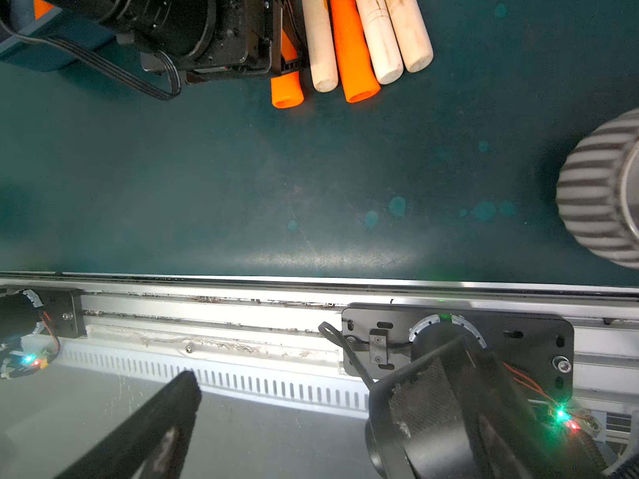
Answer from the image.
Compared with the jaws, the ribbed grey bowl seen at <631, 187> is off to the right.
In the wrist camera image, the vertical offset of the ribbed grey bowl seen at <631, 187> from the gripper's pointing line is 4.2 cm up.
